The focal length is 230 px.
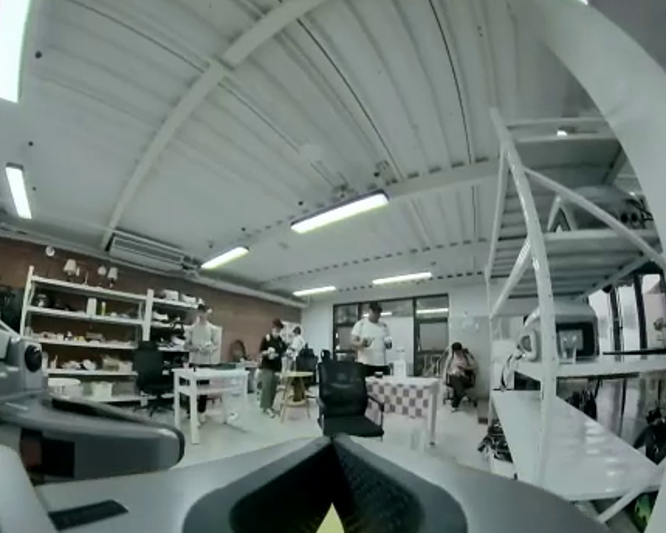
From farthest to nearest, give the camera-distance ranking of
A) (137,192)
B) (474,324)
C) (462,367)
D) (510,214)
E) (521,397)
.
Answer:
1. (474,324)
2. (462,367)
3. (137,192)
4. (521,397)
5. (510,214)

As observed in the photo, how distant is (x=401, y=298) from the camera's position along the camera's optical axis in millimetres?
5112

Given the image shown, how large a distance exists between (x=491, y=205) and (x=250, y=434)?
4231 mm

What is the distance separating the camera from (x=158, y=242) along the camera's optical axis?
11.842ft

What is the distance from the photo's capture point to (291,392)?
3.404 meters

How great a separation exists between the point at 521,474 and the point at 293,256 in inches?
176.75

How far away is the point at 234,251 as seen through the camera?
3397mm

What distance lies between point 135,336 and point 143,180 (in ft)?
9.107

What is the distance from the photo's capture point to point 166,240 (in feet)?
12.276

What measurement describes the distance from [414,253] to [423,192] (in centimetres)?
202.4

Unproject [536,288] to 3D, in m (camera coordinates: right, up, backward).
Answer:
(1.181, -0.072, -1.109)

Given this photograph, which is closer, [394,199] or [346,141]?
[346,141]

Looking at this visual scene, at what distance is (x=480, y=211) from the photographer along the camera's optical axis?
2.924 metres

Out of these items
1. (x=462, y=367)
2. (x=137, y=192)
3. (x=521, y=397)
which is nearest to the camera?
(x=521, y=397)

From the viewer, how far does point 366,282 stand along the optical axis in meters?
4.813

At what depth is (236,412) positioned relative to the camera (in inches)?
116.72

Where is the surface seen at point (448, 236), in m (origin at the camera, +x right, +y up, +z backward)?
(1.865, 0.544, -3.651)

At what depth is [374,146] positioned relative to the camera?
2.151m

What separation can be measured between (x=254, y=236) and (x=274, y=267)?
155.2 centimetres

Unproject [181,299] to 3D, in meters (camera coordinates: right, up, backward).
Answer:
(-2.862, -0.523, -3.962)

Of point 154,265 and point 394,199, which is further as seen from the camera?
point 154,265

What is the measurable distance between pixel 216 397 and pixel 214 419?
3.079ft

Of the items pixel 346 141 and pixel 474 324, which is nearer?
pixel 346 141
